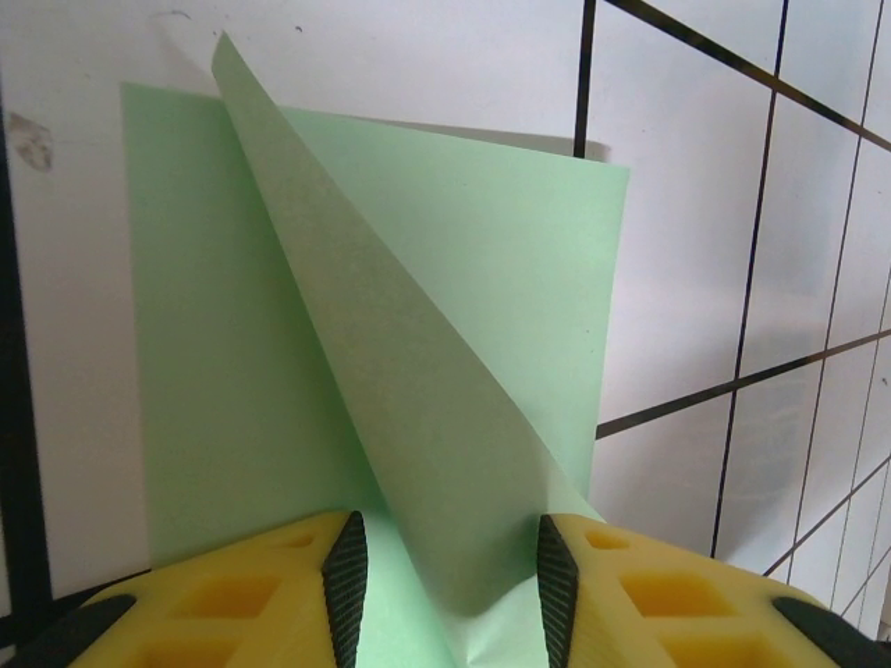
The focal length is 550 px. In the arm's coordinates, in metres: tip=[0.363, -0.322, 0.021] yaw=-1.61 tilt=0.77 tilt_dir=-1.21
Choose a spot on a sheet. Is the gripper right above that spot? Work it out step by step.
Sheet: at (460, 251)
Where the gripper would land: (451, 537)
Gap right in the image ≈ 0.012 m
Gap up in the image ≈ 0.048 m
Image right, in the arm's axes = (cos(yaw), sin(yaw)) = (cos(-1.61), sin(-1.61)) = (-0.039, -0.999)
Image up, in the arm's axes = (-sin(yaw), cos(yaw)) = (0.999, -0.039)
Move = gap right × image right + gap up × image up = 0.012 × (-0.039, -0.999) + 0.048 × (0.999, -0.039) = (0.047, -0.014) m
Goal = tip + move = (0.363, -0.322) + (0.047, -0.014) = (0.410, -0.336) m
Distance to move = √(0.047² + (-0.014)²) = 0.049 m
Lined up (within 0.02 m)? 0.049 ≥ 0.02, so no
